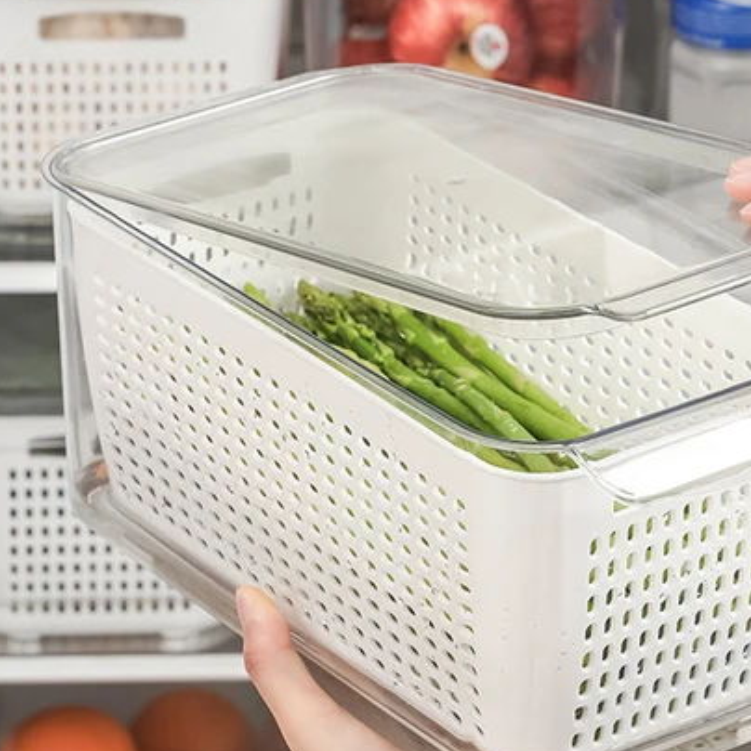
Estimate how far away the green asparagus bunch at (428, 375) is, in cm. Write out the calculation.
Edges: (307, 282), (571, 466)
True span ≈ 12.5 cm
Apparent span = sqrt((571 - 307)^2 + (466 - 282)^2) = 322 px
Focal length ≈ 3740 px
Depth = focal length * true span / apparent span = 3740 * 12.5 / 322 = 145.2 cm
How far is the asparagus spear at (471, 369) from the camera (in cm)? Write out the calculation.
Edges: (386, 302), (573, 439)
True span ≈ 9.0 cm
Apparent span = sqrt((573 - 386)^2 + (439 - 302)^2) = 232 px
Depth = focal length * true span / apparent span = 3740 * 9.0 / 232 = 145.1 cm
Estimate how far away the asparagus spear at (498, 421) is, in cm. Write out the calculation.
Edges: (443, 370), (546, 471)
True span ≈ 5.5 cm
Apparent span = sqrt((546 - 443)^2 + (471 - 370)^2) = 144 px
Depth = focal length * true span / apparent span = 3740 * 5.5 / 144 = 142.8 cm
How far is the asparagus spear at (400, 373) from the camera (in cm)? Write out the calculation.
Edges: (297, 298), (537, 464)
True span ≈ 11.4 cm
Apparent span = sqrt((537 - 297)^2 + (464 - 298)^2) = 292 px
Depth = focal length * true span / apparent span = 3740 * 11.4 / 292 = 146.0 cm
